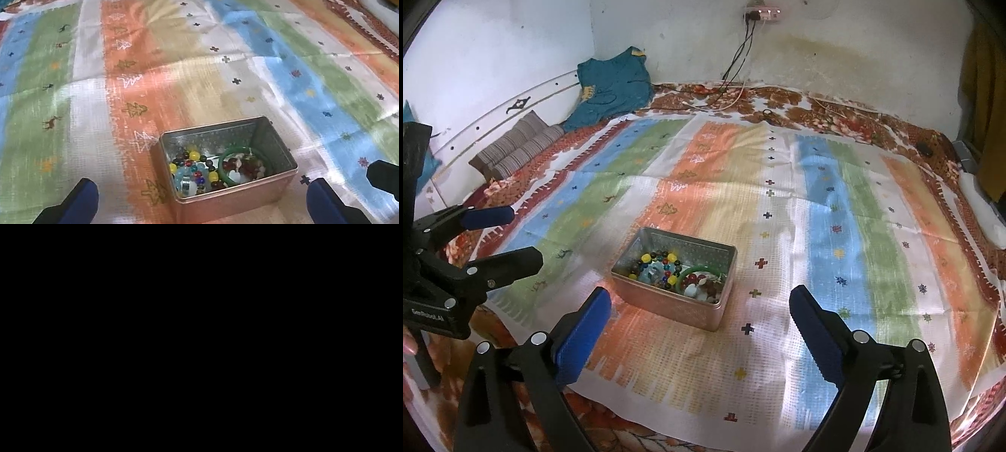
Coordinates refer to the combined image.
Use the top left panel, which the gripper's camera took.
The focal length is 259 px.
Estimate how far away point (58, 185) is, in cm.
28.4
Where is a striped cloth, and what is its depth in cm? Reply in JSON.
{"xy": [130, 35], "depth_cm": 56.0}
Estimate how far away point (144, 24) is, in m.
0.599
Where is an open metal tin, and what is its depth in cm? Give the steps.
Pixel: (210, 130)
Endpoints: (214, 124), (239, 213)
Size in the image = √((239 − 214)² + (213 − 124)²) = 92 px
Actual size ≈ 11.2 cm
Depth = focal length × actual size ÷ size in the image = 259 × 11.2 ÷ 92 = 31.5 cm
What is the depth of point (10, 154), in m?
0.303
